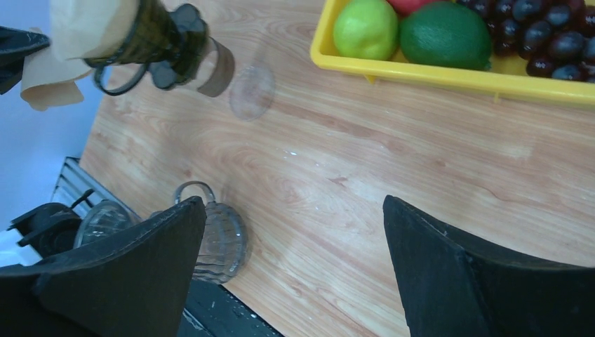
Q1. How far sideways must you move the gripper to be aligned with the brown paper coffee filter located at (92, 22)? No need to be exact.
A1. Left by 16 centimetres

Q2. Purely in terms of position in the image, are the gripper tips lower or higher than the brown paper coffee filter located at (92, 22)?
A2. Lower

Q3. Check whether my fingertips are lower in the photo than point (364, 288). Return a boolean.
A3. False

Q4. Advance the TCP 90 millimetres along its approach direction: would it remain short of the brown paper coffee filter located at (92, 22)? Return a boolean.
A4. True

